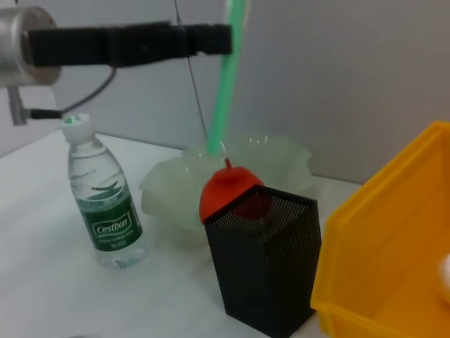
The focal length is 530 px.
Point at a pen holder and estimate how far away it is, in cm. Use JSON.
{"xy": [266, 263], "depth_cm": 42.5}
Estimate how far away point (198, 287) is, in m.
0.56
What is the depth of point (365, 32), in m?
0.56
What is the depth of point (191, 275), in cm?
58.2
